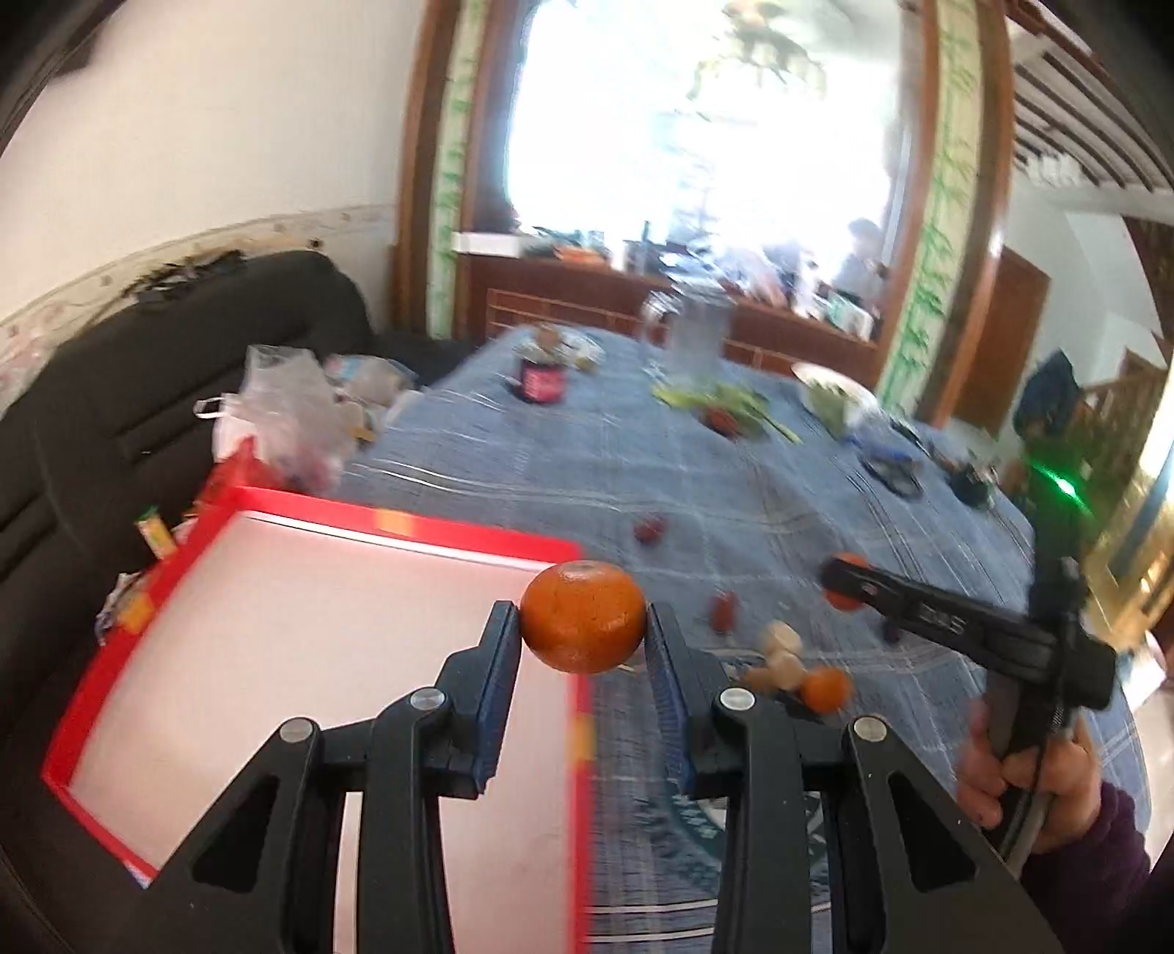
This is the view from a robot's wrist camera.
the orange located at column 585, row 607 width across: 1.3 inches.
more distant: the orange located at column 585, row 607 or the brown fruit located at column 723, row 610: The brown fruit.
